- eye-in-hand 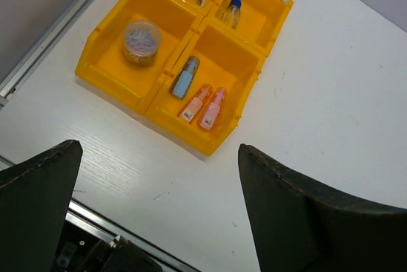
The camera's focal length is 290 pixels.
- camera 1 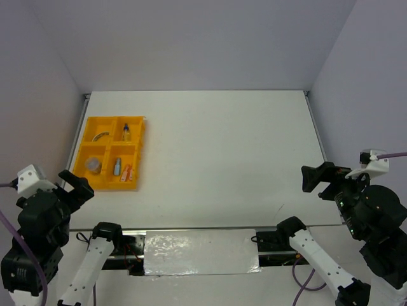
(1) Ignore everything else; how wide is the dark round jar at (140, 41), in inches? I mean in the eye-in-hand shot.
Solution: 2.2 inches.
